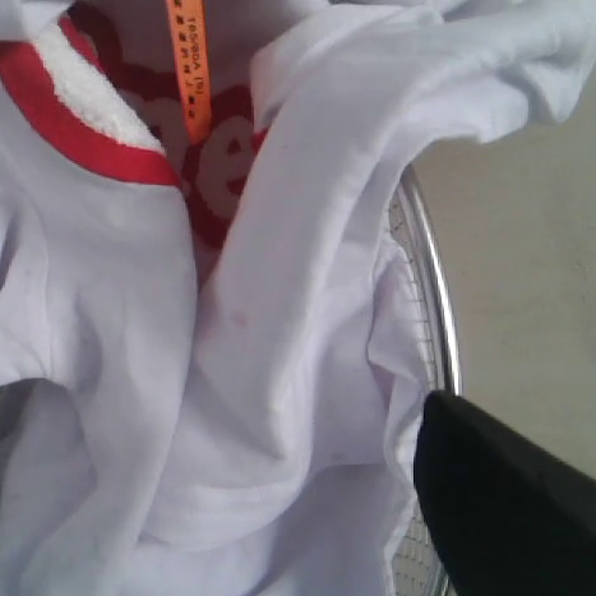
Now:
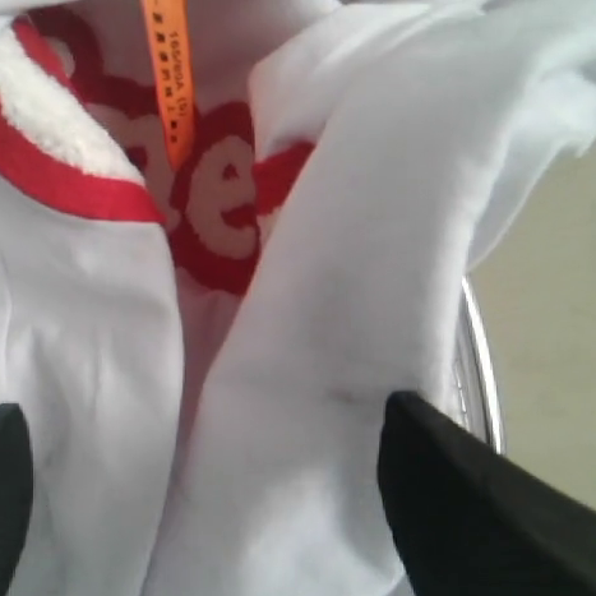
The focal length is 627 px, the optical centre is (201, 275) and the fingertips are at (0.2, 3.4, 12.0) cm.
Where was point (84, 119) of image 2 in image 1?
[117, 99]
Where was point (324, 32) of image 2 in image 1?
[312, 27]
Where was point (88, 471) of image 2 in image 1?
[116, 392]
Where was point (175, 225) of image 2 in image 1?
[187, 193]
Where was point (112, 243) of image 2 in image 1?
[140, 202]
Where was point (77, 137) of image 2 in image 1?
[113, 113]
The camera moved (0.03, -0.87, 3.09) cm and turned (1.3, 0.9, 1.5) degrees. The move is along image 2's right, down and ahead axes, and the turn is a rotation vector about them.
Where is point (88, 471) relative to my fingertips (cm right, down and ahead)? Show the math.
In image 1: (116, 392)
Lens distortion: small
Without the rotation = (116, 392) rotated by (-1.3, -0.9, -1.5) degrees = (109, 409)
Shift in y = 409 - 471 = -62 px
Pixels from centre = 409 - 275 = 134 px
Depth = (focal length * move down - pixels from centre * move ahead) / shift = (627 * (-0.87) - 134 * 3.09) / (-62) = (-545.49 - 414.06) / (-62) = -959.55 / (-62) = 15.5 cm
Right of the camera = (x - centre x) * depth / focal length = (88 - 201) * 15.5 / 627 = -2.8 cm
Down from the camera = (y - centre y) * depth / focal length = (471 - 275) * 15.5 / 627 = 4.8 cm
From the fingertips = (right, down, depth) - fingertips = (-2.8, 4.8, 15.5) - (0.2, 3.4, 12.0) = (-3.0, 1.4, 3.5) cm
Is that point where the fingertips would close? no
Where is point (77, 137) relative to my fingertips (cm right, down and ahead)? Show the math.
In image 1: (113, 113)
Lens distortion: small
Without the rotation = (113, 113) rotated by (-1.3, -0.9, -1.5) degrees = (99, 130)
Shift in x = 99 - 77 = 22 px
Pixels from centre = 99 - 201 = -102 px
Depth = (focal length * move right - pixels from centre * move ahead) / shift = (627 * 0.03 - (-102) * 3.09) / 22 = (18.81 - (-315.18)) / 22 = 333.99 / 22 = 15.2 cm
Right of the camera = (x - centre x) * depth / focal length = (77 - 201) * 15.2 / 627 = -3.0 cm
Down from the camera = (y - centre y) * depth / focal length = (137 - 275) * 15.2 / 627 = -3.3 cm
From the fingertips = (right, down, depth) - fingertips = (-3.0, -3.3, 15.2) - (0.2, 3.4, 12.0) = (-3.2, -6.7, 3.2) cm
Is that point where the fingertips would close? no
